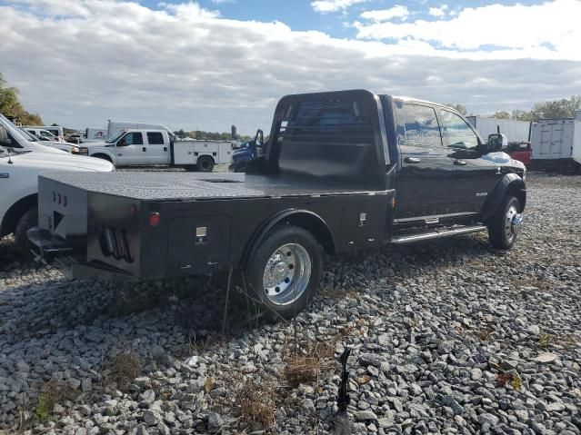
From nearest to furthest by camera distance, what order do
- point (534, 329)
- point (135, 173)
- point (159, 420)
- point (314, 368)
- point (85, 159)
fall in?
1. point (159, 420)
2. point (314, 368)
3. point (534, 329)
4. point (135, 173)
5. point (85, 159)

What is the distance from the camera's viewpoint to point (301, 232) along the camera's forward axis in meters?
4.55

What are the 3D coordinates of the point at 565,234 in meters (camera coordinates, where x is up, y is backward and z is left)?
(-0.31, -9.44, -5.01)

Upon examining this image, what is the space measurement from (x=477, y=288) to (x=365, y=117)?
7.71ft

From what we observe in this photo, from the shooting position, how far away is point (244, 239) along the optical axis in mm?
4160

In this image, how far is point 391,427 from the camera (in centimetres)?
314

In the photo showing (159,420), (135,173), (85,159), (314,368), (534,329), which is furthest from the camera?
(85,159)

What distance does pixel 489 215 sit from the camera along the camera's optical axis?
763 centimetres

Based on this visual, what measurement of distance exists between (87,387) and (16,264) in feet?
12.2

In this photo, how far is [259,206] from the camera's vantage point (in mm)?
4211

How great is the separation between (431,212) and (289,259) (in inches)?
105

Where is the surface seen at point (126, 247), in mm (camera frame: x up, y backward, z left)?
(-213, -3671, 1160)

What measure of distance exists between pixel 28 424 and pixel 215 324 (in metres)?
1.74

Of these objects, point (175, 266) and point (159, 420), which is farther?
point (175, 266)

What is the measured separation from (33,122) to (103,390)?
6146 cm

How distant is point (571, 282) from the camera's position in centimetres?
628

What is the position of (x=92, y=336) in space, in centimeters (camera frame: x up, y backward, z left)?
(-94, -411, 157)

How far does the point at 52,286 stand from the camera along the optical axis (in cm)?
550

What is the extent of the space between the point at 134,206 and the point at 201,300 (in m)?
1.74

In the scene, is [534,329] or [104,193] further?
[534,329]

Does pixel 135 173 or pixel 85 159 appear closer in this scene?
pixel 135 173

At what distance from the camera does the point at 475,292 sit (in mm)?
5794

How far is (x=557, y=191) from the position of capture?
61.2 ft
